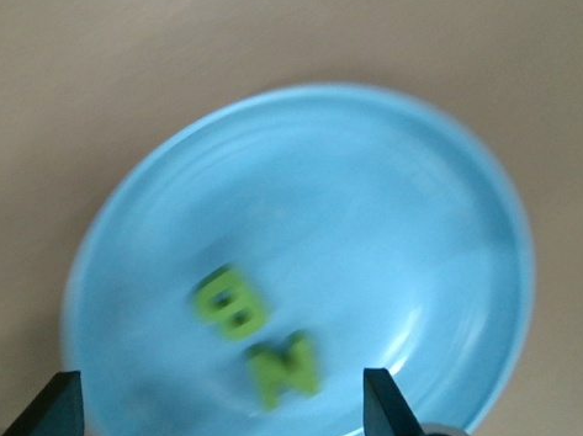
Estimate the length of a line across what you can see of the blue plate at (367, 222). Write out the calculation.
Physical size ≈ 19.5 cm
Edges: (67, 291), (531, 291)
Size in the image = 531 − 67 = 464 px
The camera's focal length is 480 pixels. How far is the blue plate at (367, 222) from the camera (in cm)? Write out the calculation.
Depth = focal length × physical size ÷ size in the image = 480 × 19.5 ÷ 464 = 20.2 cm
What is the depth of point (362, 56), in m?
0.199
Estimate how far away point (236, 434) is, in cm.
22.6
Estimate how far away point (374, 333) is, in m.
0.229
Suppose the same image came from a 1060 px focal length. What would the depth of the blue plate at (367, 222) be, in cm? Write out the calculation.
Depth = focal length × physical size ÷ size in the image = 1060 × 19.5 ÷ 464 = 44.5 cm
